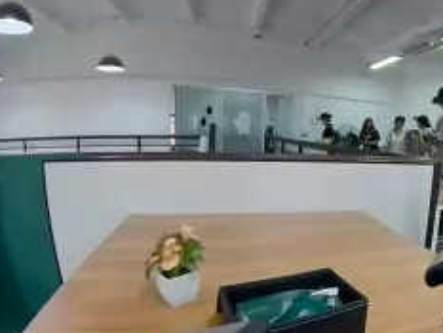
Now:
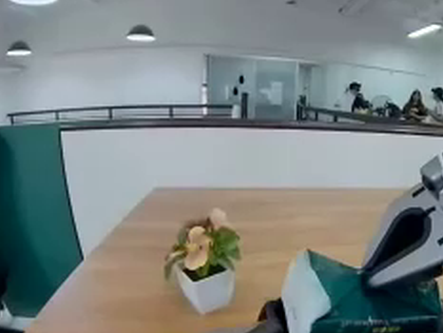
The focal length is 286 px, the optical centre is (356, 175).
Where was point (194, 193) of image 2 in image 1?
[169, 218]
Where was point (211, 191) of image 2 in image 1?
[185, 217]
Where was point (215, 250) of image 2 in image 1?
[185, 256]
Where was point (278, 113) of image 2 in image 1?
[246, 143]
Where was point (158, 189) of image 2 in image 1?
[134, 215]
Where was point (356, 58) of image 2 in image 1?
[321, 88]
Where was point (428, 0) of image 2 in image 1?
[388, 33]
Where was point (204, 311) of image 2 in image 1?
[176, 304]
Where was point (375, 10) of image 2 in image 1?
[339, 43]
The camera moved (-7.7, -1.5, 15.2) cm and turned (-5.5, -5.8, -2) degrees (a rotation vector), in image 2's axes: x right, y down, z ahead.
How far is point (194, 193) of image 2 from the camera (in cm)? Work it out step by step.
In image 1: (169, 218)
Lens distortion: too large to triangulate
Estimated depth ~ 90.5 cm
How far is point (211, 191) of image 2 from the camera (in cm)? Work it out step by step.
In image 1: (185, 217)
Lens distortion: too large to triangulate
Estimated depth ~ 94.4 cm
